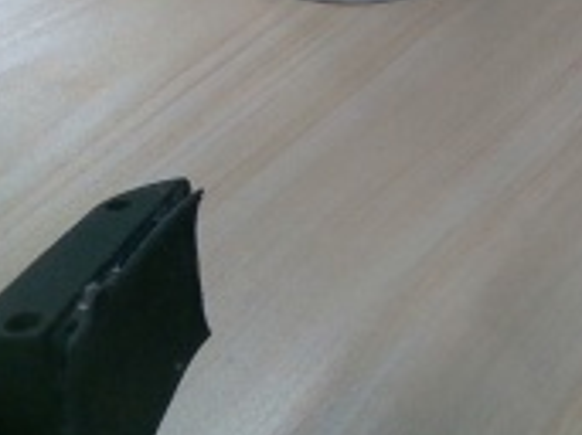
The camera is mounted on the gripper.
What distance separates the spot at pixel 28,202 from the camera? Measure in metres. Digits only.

0.171

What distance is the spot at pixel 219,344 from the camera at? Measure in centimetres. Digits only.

14.8

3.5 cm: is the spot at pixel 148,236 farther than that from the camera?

yes

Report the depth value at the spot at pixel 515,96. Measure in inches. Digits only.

7.2

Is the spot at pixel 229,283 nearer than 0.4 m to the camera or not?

yes

